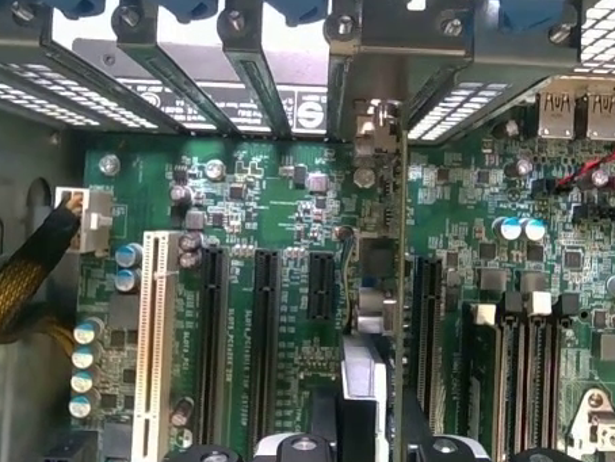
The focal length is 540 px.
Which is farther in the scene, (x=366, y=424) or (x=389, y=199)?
(x=389, y=199)

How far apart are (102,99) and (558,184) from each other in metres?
0.16

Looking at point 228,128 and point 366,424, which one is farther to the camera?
point 228,128

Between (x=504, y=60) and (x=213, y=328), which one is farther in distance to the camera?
(x=213, y=328)

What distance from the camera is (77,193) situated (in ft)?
0.62

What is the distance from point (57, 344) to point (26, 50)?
0.14 m

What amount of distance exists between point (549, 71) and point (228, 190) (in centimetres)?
13.5

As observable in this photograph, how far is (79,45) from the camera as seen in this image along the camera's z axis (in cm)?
11.1

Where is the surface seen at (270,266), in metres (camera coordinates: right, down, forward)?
(-0.014, 0.013, 0.203)

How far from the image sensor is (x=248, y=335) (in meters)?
0.21

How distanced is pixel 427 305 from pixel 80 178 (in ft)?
0.48

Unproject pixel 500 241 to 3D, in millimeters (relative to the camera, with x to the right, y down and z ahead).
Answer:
(76, 4, 208)

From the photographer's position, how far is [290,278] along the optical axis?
0.691 ft

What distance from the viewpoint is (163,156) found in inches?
8.30

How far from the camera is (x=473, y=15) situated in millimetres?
98

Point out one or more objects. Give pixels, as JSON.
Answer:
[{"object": "gpu", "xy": [378, 277]}]

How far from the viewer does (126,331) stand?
0.695 ft

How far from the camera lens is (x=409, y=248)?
20.9 centimetres
